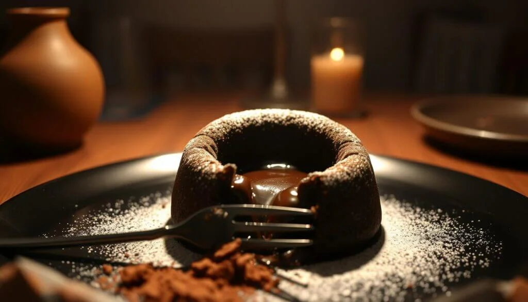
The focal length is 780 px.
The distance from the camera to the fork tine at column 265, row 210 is 28.6cm.
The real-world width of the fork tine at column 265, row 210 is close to 0.4cm.
